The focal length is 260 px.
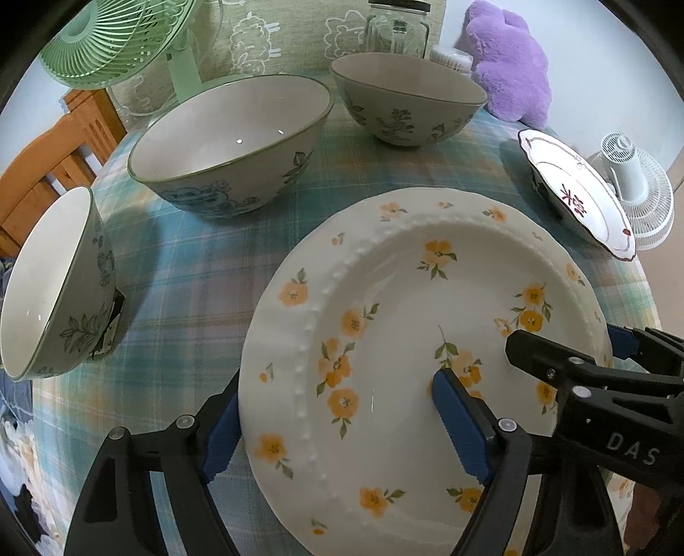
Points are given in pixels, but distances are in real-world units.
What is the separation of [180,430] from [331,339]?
2.72 inches

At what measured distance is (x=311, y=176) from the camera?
7.05 inches

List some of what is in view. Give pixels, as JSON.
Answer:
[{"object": "glass jar", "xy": [397, 30]}, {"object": "purple plush", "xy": [508, 59]}, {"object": "green fan", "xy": [115, 38]}]

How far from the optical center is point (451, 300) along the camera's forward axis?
13.3 cm

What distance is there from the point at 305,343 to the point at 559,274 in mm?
145

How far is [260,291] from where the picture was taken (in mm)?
141

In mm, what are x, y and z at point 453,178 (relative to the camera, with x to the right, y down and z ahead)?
(88, -97, 186)

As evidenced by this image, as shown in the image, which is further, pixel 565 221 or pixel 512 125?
pixel 512 125

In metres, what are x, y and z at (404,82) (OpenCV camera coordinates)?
(0.056, -0.202, 0.180)

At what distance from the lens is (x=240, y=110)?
0.470 ft

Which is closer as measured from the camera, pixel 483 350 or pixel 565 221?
pixel 483 350

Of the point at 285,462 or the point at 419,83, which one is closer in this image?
the point at 285,462

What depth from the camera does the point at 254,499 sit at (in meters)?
0.097

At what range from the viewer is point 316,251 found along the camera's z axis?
114 millimetres

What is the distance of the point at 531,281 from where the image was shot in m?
0.126

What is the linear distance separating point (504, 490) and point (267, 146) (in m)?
0.142

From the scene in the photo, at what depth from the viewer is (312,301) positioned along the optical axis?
104 mm

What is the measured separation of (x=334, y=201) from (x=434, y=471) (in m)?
0.171
